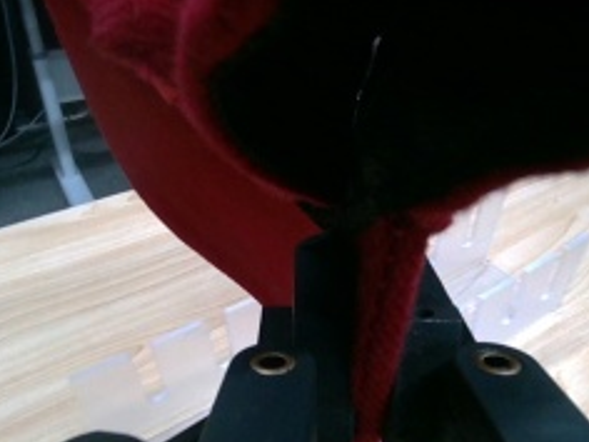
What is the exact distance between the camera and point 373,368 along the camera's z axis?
78 millimetres

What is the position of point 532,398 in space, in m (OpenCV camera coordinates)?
(0.030, 0.022, 0.066)

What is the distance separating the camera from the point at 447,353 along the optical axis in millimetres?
79

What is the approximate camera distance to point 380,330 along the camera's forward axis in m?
0.076

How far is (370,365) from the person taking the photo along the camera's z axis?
78mm

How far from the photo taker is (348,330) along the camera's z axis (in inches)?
3.33

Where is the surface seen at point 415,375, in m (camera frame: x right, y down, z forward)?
(0.018, 0.023, 0.080)

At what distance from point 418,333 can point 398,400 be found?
11 millimetres

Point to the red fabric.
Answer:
(183,123)

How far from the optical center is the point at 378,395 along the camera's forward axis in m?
0.079

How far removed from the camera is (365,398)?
0.080 metres

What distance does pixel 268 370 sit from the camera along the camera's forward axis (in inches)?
2.84
